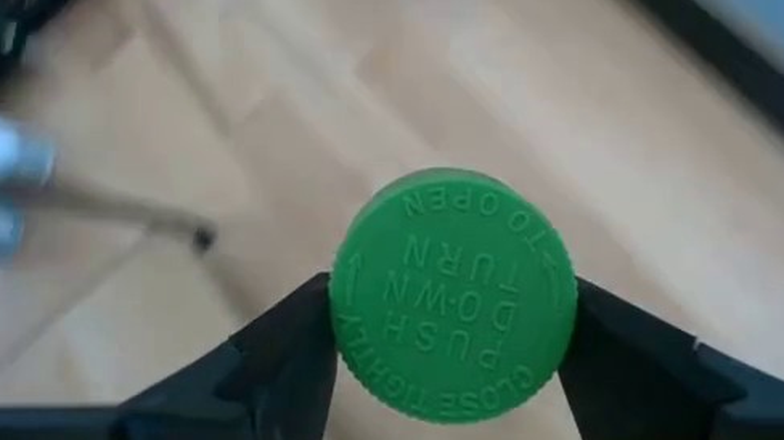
the green cap above/below tool axis (wrist cam) (centimetres; count down as positive): -1.1
